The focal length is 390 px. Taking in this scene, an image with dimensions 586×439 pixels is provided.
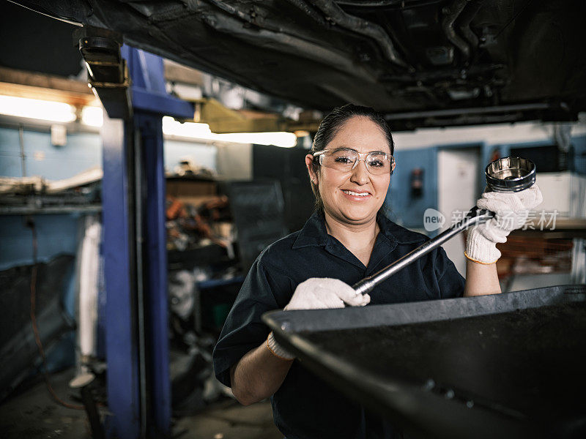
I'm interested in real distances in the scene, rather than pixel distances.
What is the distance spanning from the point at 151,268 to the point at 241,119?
98cm

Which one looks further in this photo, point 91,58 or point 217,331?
point 217,331

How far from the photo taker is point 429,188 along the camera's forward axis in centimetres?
579

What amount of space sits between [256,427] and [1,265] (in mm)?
2237

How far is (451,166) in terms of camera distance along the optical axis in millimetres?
5805

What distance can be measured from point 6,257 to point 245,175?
2.19 m

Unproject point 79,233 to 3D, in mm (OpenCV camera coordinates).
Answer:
(-1661, 105, 3064)

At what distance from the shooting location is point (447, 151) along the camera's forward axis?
583 centimetres

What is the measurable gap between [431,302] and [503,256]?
118 inches

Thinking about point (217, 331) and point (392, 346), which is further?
point (217, 331)

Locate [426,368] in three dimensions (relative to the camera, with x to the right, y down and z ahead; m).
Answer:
(0.24, 0.26, 0.70)

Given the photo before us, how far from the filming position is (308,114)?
199cm

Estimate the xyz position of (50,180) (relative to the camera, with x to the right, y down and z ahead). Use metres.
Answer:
(-1.97, -0.32, 3.21)

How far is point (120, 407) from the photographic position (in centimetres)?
210

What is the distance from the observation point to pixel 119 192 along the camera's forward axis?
2.07 m

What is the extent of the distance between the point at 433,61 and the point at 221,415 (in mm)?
2501

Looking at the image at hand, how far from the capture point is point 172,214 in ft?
11.2

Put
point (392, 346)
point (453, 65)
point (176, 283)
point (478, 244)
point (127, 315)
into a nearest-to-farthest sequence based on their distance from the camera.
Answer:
point (392, 346)
point (478, 244)
point (453, 65)
point (127, 315)
point (176, 283)

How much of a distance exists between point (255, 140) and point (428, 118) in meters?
1.34

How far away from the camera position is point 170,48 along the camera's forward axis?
1.37 meters

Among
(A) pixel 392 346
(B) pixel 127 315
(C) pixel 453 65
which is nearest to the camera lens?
(A) pixel 392 346

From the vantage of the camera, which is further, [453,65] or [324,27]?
[453,65]

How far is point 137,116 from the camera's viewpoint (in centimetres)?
216
